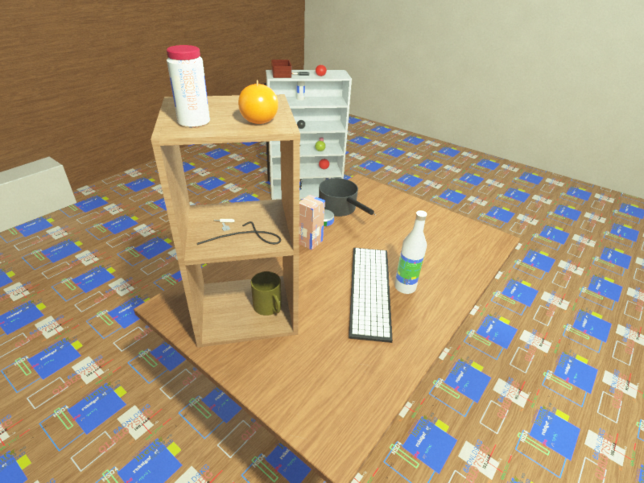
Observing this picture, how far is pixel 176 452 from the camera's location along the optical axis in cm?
156.3

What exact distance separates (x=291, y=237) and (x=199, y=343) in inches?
16.74

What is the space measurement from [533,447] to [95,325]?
6.762ft

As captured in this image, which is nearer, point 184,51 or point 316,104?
point 184,51

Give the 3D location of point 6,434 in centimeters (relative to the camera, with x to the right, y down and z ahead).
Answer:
(-123.3, 75.3, 159.1)

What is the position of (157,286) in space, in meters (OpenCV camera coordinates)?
(-0.919, 0.249, 2.276)

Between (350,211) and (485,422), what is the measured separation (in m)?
1.056

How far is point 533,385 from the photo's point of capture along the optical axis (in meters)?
1.869

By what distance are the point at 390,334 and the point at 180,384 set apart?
1065 mm

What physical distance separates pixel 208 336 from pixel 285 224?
0.406m

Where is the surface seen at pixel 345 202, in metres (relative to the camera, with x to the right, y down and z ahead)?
(0.100, -0.164, 1.711)

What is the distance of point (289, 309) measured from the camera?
128.3 centimetres

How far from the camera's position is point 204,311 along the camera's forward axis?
1.267m

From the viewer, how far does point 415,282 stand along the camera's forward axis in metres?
1.368

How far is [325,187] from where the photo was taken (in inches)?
71.97

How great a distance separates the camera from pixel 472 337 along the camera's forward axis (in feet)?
6.815

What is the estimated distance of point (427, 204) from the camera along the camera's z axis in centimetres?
185.7

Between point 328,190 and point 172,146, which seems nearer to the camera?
point 172,146

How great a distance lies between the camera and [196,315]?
1117mm

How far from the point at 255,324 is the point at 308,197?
518 mm

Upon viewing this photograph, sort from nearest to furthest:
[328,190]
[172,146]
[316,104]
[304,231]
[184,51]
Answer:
1. [184,51]
2. [172,146]
3. [304,231]
4. [328,190]
5. [316,104]

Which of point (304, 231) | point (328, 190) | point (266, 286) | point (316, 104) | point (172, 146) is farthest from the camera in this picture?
point (316, 104)

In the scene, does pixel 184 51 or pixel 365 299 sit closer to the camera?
pixel 184 51
